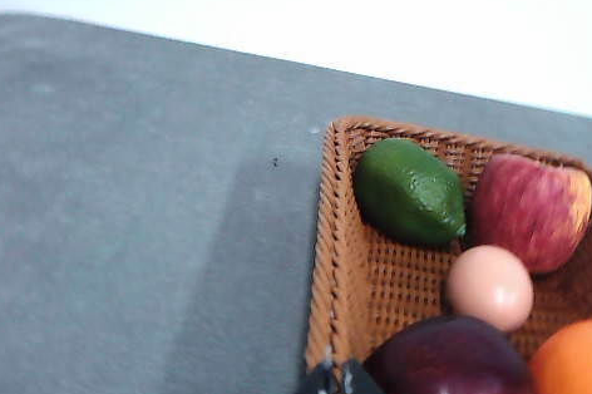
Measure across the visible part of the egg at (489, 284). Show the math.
True size ≈ 4.5 cm
Endpoints: (450, 269), (532, 301)
Size in the image = √((532 - 450)² + (301 - 269)²) = 88 px
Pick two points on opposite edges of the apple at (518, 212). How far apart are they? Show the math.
True size ≈ 6.7 cm
Endpoints: (473, 203), (586, 227)
Size in the image = √((586 - 473)² + (227 - 203)²) = 116 px
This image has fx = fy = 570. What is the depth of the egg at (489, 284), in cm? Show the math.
Depth = focal length · true size / size in the image = 570 · 4.5 / 88 = 29.1 cm
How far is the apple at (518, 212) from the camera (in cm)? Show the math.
Depth = focal length · true size / size in the image = 570 · 6.7 / 116 = 32.9 cm
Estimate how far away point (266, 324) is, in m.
0.306
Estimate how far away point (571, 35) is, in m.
0.684
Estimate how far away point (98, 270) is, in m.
0.316
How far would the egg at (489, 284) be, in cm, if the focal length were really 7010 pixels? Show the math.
Depth = focal length · true size / size in the image = 7010 · 4.5 / 88 = 358.5 cm
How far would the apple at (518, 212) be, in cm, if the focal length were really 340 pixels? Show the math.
Depth = focal length · true size / size in the image = 340 · 6.7 / 116 = 19.6 cm
